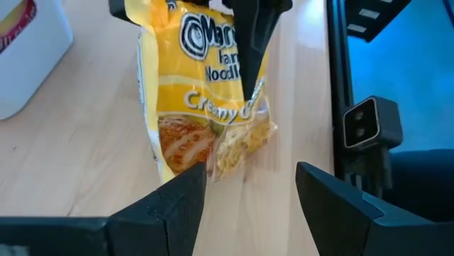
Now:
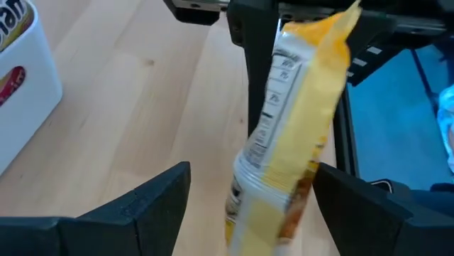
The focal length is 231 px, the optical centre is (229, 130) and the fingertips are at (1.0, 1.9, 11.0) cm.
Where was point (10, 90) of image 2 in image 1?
[26, 22]
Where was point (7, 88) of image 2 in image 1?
[23, 19]
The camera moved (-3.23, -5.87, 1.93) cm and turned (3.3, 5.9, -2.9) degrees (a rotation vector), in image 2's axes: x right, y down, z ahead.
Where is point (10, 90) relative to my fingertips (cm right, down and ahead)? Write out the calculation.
Match in image 1: (26, 22)
Lens distortion: small
With the camera's turn undone = (26, 22) rotated by (-3.3, -5.9, 2.9) degrees = (-8, 16)
Disparity in y = 16 − 90 = -74 px
Pixels from centre = 16 − 130 = -114 px
Depth = (focal length × move down − pixels from centre × move ahead) ÷ disparity = (231 × (-5.87) − (-114) × 1.93) ÷ (-74) = (-1355.97 − (-220.02)) ÷ (-74) = -1135.95 ÷ (-74) = 15.4 cm
Right of the camera ≈ -14.8 cm
Down from the camera ≈ -2.7 cm
Offset = (right, down, depth) − fingertips = (-14.8, -2.7, 15.4) − (1.0, 1.9, 11.0) = (-15.8, -4.6, 4.4) cm
If I closed now, would that point be between the fingertips? no
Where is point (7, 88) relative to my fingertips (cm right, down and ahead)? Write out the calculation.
Match in image 1: (23, 19)
Lens distortion: small
With the camera's turn undone = (23, 19) rotated by (-3.3, -5.9, 2.9) degrees = (-11, 13)
Disparity in y = 13 − 88 = -75 px
Pixels from centre = 13 − 130 = -117 px
Depth = (focal length × move down − pixels from centre × move ahead) ÷ disparity = (231 × (-5.87) − (-117) × 1.93) ÷ (-75) = (-1355.97 − (-225.81)) ÷ (-75) = -1130.16 ÷ (-75) = 15.1 cm
Right of the camera ≈ -14.7 cm
Down from the camera ≈ -2.8 cm
Offset = (right, down, depth) − fingertips = (-14.7, -2.8, 15.1) − (1.0, 1.9, 11.0) = (-15.7, -4.7, 4.1) cm
If I closed now, would that point be between the fingertips? no
